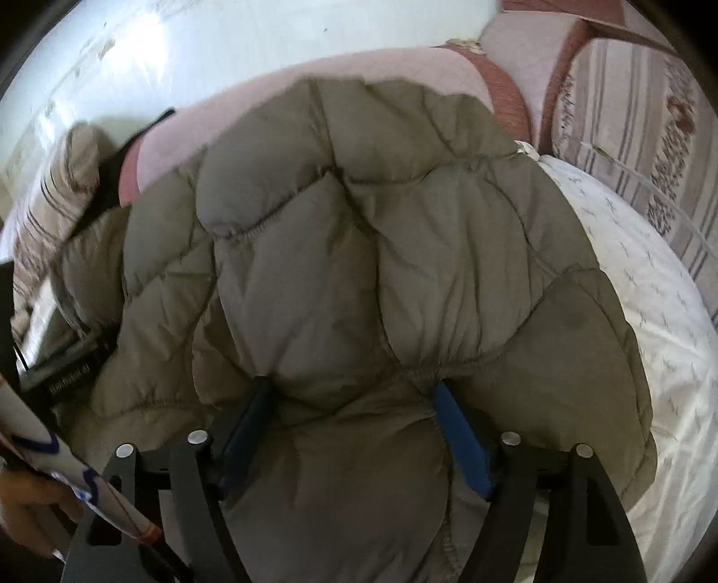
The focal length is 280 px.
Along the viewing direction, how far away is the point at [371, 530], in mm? approx. 72 mm
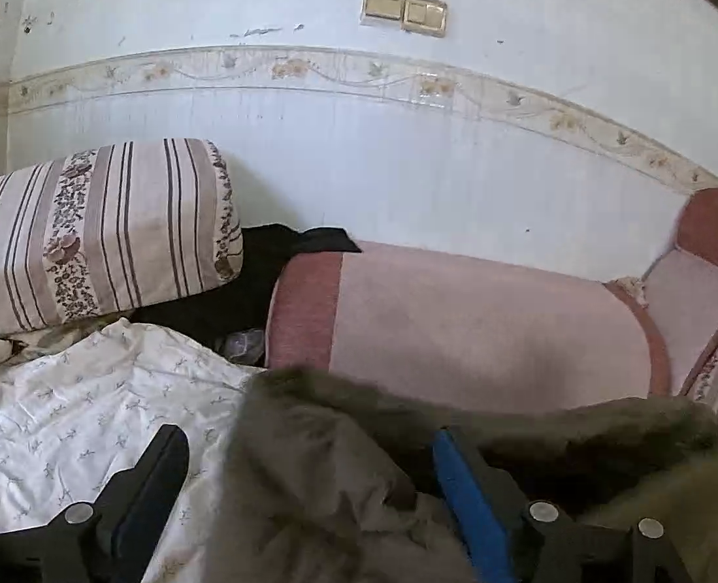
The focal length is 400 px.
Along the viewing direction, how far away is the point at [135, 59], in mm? approx. 680 mm
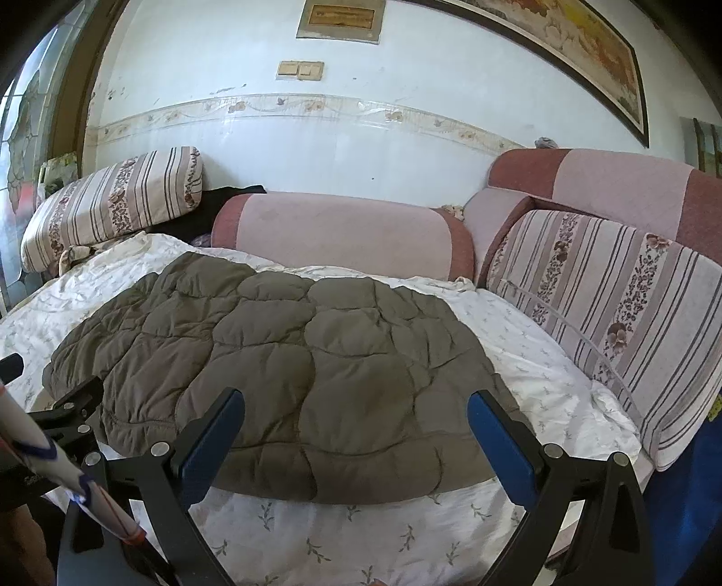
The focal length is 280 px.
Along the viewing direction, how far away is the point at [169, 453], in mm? approx. 60 mm
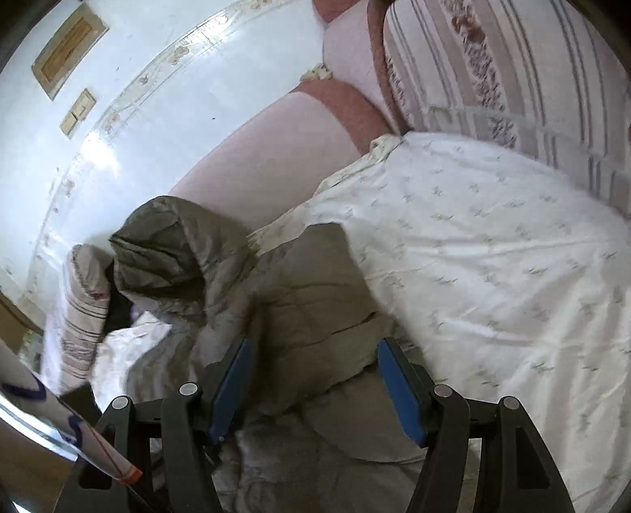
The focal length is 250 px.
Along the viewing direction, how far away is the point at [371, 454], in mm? approx. 129 mm
